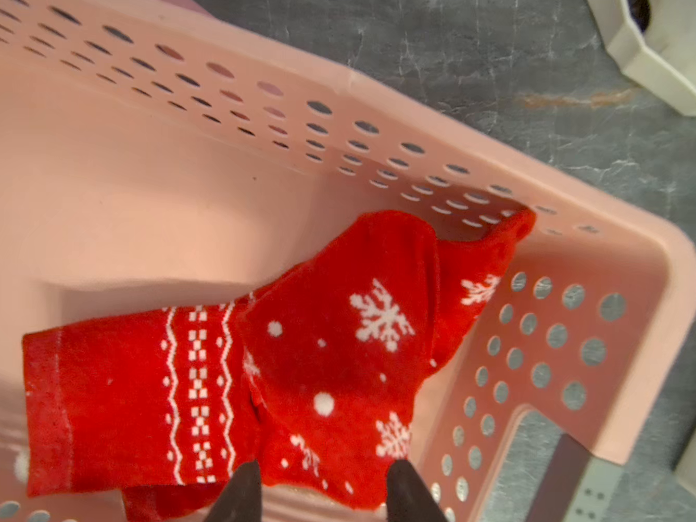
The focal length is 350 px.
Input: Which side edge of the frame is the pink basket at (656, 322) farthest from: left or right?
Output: left
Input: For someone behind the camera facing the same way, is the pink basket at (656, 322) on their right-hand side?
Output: yes
